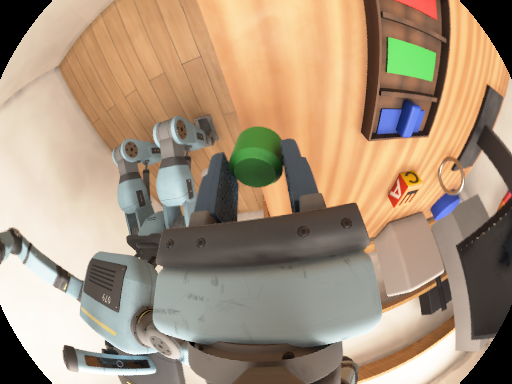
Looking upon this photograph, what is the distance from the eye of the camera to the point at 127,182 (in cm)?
66.6

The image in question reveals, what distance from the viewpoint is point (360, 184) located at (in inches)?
10.78

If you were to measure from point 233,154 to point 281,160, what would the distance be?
0.110 ft

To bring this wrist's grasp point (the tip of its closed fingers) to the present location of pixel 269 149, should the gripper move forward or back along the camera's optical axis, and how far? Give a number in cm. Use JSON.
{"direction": "back", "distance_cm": 2.1}

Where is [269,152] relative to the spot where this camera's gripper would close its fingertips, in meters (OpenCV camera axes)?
(0.008, -0.004, -0.022)

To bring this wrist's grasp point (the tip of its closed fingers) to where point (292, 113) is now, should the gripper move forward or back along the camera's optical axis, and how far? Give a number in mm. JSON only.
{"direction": "forward", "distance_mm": 44}

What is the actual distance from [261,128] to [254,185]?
44 mm

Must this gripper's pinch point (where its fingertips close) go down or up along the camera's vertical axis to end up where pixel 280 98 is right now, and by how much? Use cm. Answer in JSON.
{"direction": "up", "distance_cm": 7.8}

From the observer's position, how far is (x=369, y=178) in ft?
0.856

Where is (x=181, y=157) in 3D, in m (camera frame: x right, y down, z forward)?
(-0.325, -0.151, 0.676)

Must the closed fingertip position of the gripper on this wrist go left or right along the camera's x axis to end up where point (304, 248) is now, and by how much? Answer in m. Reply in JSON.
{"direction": "right", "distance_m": 0.017}

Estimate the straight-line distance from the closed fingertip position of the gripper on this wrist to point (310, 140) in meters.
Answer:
0.110

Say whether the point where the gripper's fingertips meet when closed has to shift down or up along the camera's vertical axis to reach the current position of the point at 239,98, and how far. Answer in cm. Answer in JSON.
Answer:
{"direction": "up", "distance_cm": 7.7}

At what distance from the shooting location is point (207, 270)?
61 millimetres

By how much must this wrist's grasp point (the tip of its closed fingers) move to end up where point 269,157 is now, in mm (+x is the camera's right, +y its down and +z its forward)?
(8, -1, -22)

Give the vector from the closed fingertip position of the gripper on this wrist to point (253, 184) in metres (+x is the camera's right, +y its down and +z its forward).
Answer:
(-0.003, 0.016, -0.001)

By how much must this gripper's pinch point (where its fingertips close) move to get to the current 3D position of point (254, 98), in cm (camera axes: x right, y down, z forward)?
(-0.3, -7.7, 3.0)

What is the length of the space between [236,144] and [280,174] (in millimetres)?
39

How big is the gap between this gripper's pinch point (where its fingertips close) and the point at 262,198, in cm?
171.1

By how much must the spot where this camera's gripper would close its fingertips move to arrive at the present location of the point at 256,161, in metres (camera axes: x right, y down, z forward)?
(-0.001, 0.002, -0.021)
